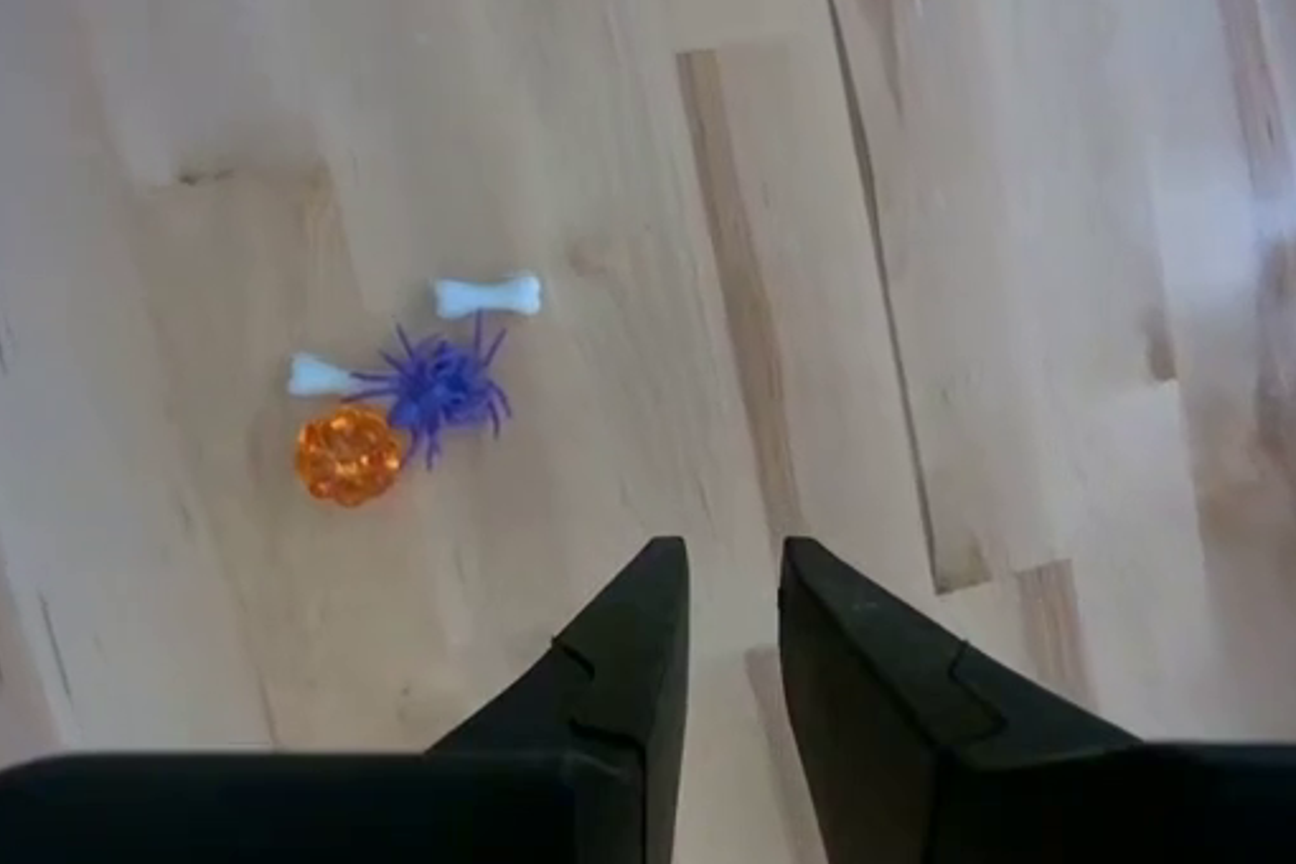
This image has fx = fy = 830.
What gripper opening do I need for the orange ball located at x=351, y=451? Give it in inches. 0.9 in
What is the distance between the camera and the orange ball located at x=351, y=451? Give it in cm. 18.9 cm
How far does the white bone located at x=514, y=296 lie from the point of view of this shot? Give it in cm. 20.0 cm
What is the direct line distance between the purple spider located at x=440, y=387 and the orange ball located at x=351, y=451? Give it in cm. 2.5 cm
